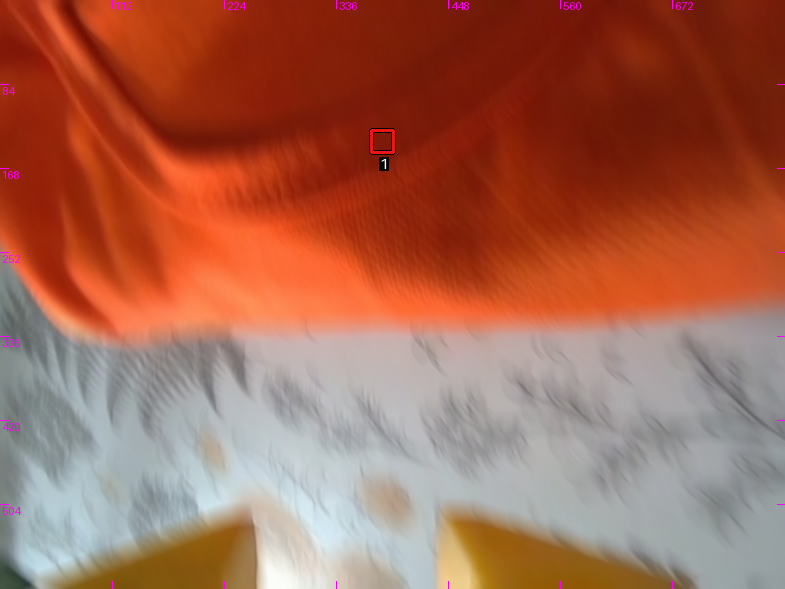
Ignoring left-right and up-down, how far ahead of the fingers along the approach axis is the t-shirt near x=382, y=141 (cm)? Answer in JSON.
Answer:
{"value_cm": 3.9}
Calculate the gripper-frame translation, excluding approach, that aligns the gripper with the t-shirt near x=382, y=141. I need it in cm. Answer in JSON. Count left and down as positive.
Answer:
{"left_cm": -0.6, "down_cm": -5.6}
